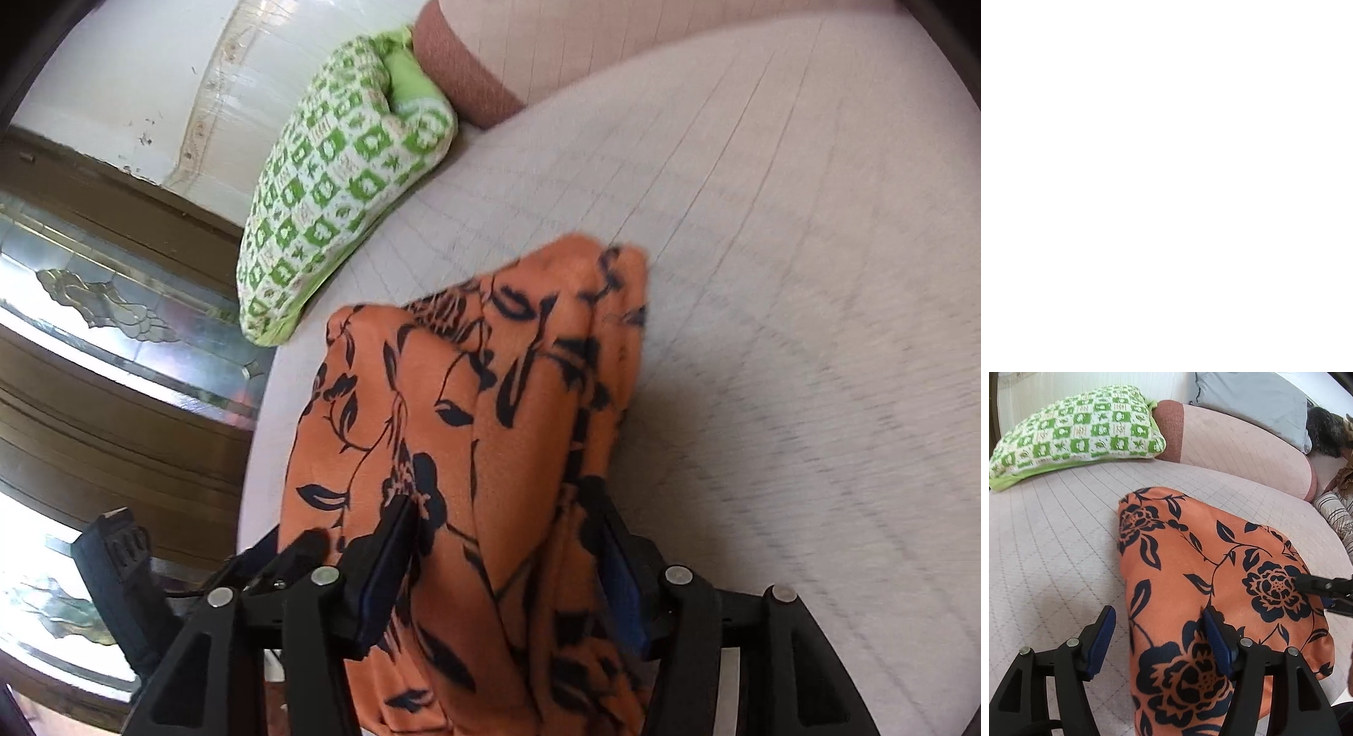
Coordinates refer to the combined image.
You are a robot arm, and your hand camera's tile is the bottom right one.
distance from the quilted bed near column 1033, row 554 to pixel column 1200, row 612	9 inches.
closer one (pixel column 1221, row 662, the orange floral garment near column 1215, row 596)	Pixel column 1221, row 662.
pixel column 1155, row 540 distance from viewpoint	6 inches.
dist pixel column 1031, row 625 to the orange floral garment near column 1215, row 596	8 inches.
